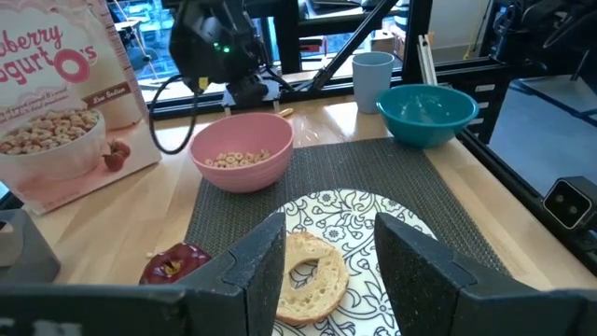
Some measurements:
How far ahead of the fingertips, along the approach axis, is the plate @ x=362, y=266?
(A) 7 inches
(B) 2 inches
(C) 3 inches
A
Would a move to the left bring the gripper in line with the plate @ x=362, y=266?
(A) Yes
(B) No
B
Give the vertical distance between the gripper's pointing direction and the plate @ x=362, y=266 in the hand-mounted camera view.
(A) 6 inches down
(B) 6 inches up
A
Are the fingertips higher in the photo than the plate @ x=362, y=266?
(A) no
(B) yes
B
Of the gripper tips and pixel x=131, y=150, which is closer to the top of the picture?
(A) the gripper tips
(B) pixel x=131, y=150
B
